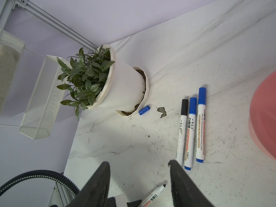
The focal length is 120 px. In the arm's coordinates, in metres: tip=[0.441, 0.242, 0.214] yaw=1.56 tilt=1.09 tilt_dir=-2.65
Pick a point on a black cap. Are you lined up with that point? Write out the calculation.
Black cap: pixel (184, 107)
Spot straight below the gripper: (201, 159)
Gap right in the picture ≈ -0.013 m
Gap up in the picture ≈ 0.100 m
Picture right, in the arm's axes = (cos(yaw), sin(yaw)) = (cos(1.56), sin(1.56)) = (0.011, 1.000)
Picture up, in the arm's axes = (-sin(yaw), cos(yaw)) = (-1.000, 0.011)
Move = gap right × picture right + gap up × picture up = -0.013 × (0.011, 1.000) + 0.100 × (-1.000, 0.011) = (-0.100, -0.012) m
Goal = tip + move = (0.441, 0.242) + (-0.100, -0.012) = (0.341, 0.230) m
Distance to move = √((-0.100)² + (-0.012)²) = 0.101 m
Lined up (within 0.02 m)? 0.101 ≥ 0.02, so no
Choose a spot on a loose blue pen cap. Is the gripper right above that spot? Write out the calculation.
Loose blue pen cap: pixel (143, 110)
Spot straight below the gripper: (201, 159)
Gap right in the picture ≈ -0.127 m
Gap up in the picture ≈ 0.121 m
Picture right, in the arm's axes = (cos(yaw), sin(yaw)) = (cos(1.56), sin(1.56)) = (0.011, 1.000)
Picture up, in the arm's axes = (-sin(yaw), cos(yaw)) = (-1.000, 0.011)
Move = gap right × picture right + gap up × picture up = -0.127 × (0.011, 1.000) + 0.121 × (-1.000, 0.011) = (-0.122, -0.126) m
Goal = tip + move = (0.441, 0.242) + (-0.122, -0.126) = (0.319, 0.116) m
Distance to move = √((-0.122)² + (-0.126)²) = 0.175 m
Lined up (within 0.02 m)? 0.175 ≥ 0.02, so no
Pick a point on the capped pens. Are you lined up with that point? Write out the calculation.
Capped pens: pixel (191, 132)
Spot straight below the gripper: (201, 159)
Gap right in the picture ≈ -0.009 m
Gap up in the picture ≈ 0.048 m
Picture right, in the arm's axes = (cos(yaw), sin(yaw)) = (cos(1.56), sin(1.56)) = (0.011, 1.000)
Picture up, in the arm's axes = (-sin(yaw), cos(yaw)) = (-1.000, 0.011)
Move = gap right × picture right + gap up × picture up = -0.009 × (0.011, 1.000) + 0.048 × (-1.000, 0.011) = (-0.048, -0.008) m
Goal = tip + move = (0.441, 0.242) + (-0.048, -0.008) = (0.393, 0.234) m
Distance to move = √((-0.048)² + (-0.008)²) = 0.049 m
Lined up (within 0.02 m)? 0.049 ≥ 0.02, so no
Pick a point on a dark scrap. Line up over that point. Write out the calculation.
Dark scrap: pixel (161, 111)
Spot straight below the gripper: (201, 159)
Gap right in the picture ≈ -0.076 m
Gap up in the picture ≈ 0.108 m
Picture right, in the arm's axes = (cos(yaw), sin(yaw)) = (cos(1.56), sin(1.56)) = (0.011, 1.000)
Picture up, in the arm's axes = (-sin(yaw), cos(yaw)) = (-1.000, 0.011)
Move = gap right × picture right + gap up × picture up = -0.076 × (0.011, 1.000) + 0.108 × (-1.000, 0.011) = (-0.109, -0.075) m
Goal = tip + move = (0.441, 0.242) + (-0.109, -0.075) = (0.332, 0.167) m
Distance to move = √((-0.109)² + (-0.075)²) = 0.132 m
Already lined up (within 0.02 m)? 0.132 ≥ 0.02, so no
